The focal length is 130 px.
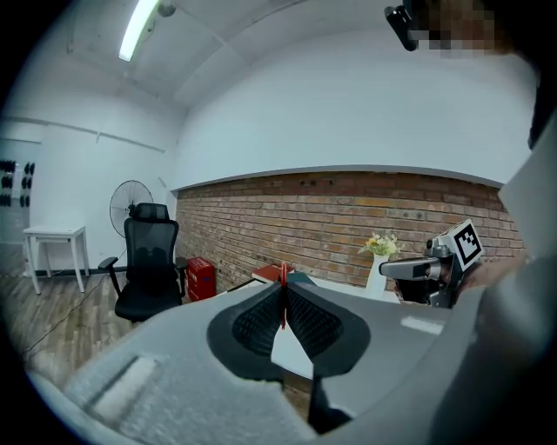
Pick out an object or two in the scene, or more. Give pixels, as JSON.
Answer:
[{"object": "box", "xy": [300, 280]}]

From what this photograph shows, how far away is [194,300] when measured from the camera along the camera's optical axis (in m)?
1.271

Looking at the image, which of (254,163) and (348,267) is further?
(254,163)

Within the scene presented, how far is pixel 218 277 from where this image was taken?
132.1cm

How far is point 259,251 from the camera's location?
1045 mm

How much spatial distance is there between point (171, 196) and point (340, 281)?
282.8cm

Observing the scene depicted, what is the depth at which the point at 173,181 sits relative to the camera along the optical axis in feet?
6.135

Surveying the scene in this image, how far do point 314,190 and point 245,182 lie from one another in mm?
643

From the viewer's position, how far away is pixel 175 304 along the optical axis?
2.373 feet

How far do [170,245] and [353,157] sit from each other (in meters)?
1.602

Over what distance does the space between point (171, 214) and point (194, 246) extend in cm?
103.7

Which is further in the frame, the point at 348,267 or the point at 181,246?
the point at 181,246

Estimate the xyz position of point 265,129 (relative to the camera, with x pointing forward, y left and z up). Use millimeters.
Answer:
(898, 121, 709)

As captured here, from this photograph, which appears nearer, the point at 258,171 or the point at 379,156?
the point at 379,156

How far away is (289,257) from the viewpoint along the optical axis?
91.3 cm

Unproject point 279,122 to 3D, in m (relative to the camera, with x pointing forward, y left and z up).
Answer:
(0.834, 0.006, 0.721)

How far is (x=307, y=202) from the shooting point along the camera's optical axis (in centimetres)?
86.4

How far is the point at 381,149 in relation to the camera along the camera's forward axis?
526 millimetres
